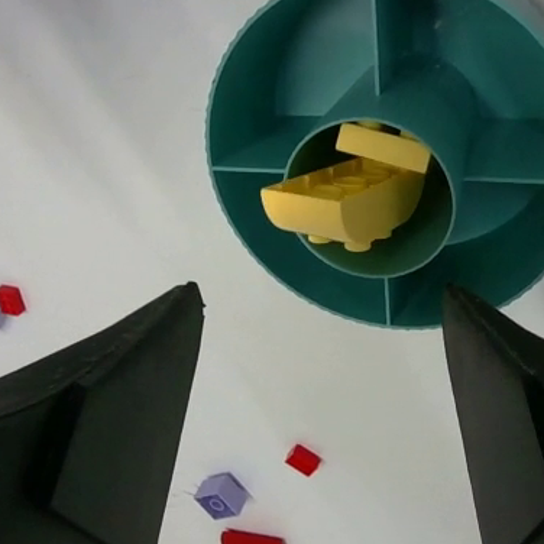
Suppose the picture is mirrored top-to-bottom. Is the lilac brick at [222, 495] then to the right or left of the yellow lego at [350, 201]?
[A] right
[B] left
B
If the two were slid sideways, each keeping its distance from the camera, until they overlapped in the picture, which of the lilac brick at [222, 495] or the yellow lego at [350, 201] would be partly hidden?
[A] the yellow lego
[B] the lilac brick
B
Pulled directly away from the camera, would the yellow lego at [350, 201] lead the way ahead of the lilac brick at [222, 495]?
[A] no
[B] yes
A
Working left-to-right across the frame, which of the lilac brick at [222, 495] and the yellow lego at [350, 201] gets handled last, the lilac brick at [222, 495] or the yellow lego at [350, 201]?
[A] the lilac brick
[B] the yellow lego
B
